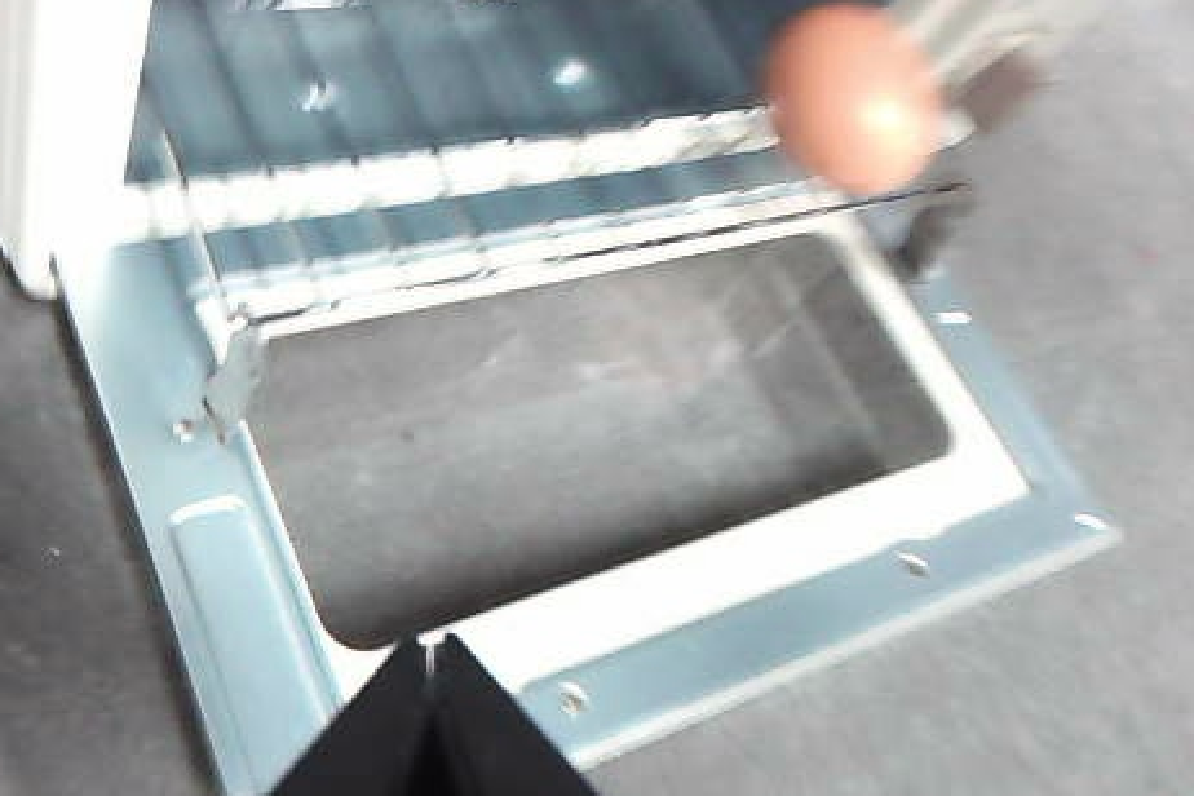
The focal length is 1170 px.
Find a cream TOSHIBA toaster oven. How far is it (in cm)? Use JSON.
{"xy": [347, 65], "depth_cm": 40.5}
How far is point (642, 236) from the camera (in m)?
0.380
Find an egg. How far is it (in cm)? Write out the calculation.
Pixel: (854, 91)
Endpoints: (823, 6), (884, 190)
Apparent size = √((884 - 823)² + (190 - 6)²) = 194 px
Physical size ≈ 6.1 cm
Depth = focal length × physical size / apparent size = 1170 × 6.1 / 194 = 36.8 cm
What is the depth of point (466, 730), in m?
0.096
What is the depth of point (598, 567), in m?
0.358
